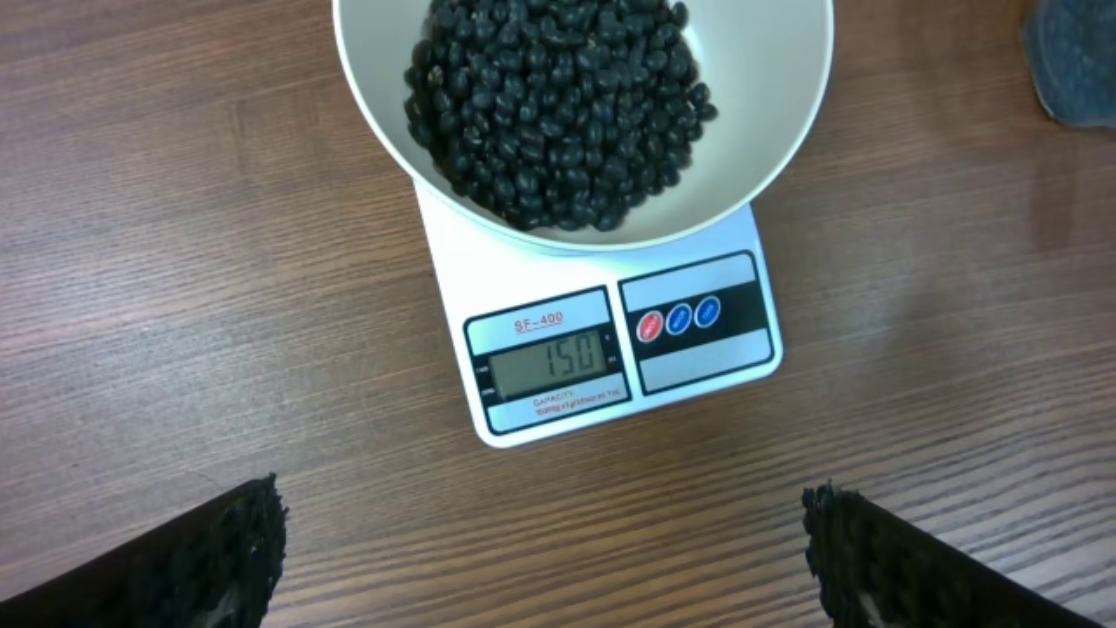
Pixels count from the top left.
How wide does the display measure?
It's about 0.020m across.
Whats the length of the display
0.050m end to end.
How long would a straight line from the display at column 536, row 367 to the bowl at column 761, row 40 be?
Just about 0.166m.
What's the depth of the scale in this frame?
Looks like 0.262m.
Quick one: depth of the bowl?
About 0.226m.
